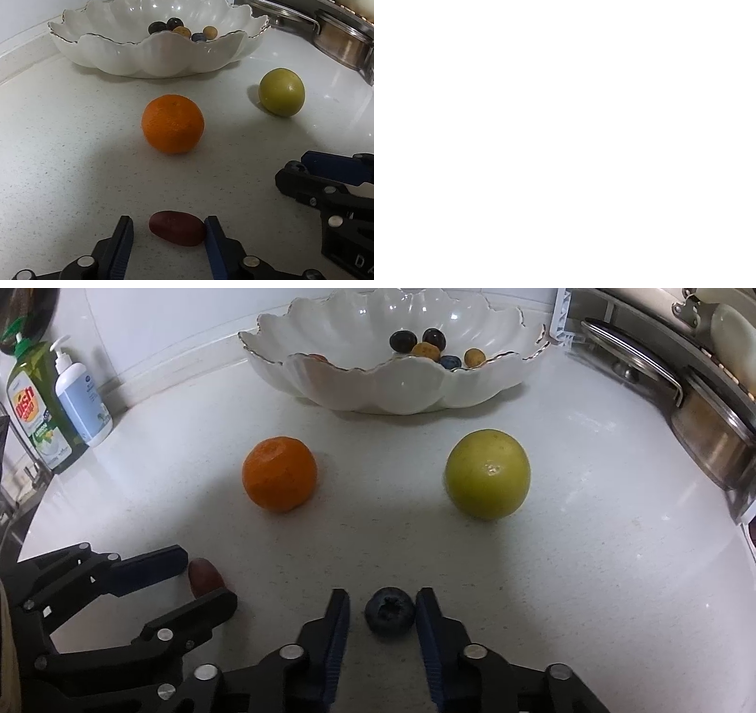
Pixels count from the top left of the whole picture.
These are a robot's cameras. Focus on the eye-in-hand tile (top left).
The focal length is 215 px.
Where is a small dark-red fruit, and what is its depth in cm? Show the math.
Pixel: (176, 232)
Endpoints: (174, 244), (179, 211)
Size in pixels = sqrt((179 - 174)^2 + (244 - 211)^2) = 33 px
Physical size ≈ 1.9 cm
Distance = focal length * physical size / size in pixels = 215 * 1.9 / 33 = 12.4 cm
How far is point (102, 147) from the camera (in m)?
0.167
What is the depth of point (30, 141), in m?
0.173
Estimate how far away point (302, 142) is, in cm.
17.2
